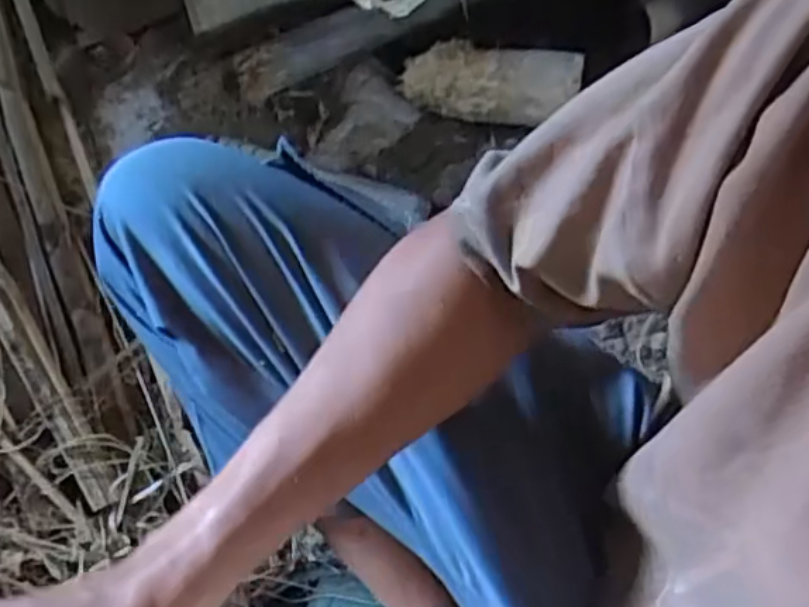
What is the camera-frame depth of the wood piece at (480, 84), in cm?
89.6
